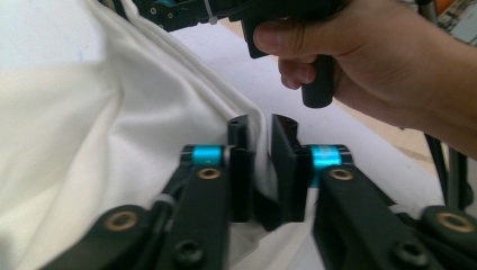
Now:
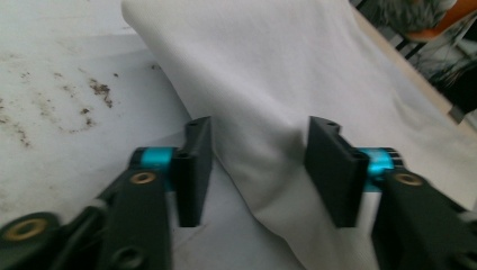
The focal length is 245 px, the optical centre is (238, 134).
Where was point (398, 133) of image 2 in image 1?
hidden
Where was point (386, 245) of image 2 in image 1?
on the gripper
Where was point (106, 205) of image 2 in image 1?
on the gripper
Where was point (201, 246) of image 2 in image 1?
out of view
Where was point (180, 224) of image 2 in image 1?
on the gripper
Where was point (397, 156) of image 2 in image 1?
on the gripper
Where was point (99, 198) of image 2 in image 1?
on the gripper
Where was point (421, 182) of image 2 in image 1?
on the gripper
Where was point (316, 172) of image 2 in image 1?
on the gripper
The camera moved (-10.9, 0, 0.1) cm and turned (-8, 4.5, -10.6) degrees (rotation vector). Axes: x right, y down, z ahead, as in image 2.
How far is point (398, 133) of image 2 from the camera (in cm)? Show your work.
Same point in image 1: hidden, so can't triangulate
Depth by eye ≈ 20.8 cm
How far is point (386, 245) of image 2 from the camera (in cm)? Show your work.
Same point in image 1: it moves with the camera, so can't triangulate
Depth by eye ≈ 6.6 cm
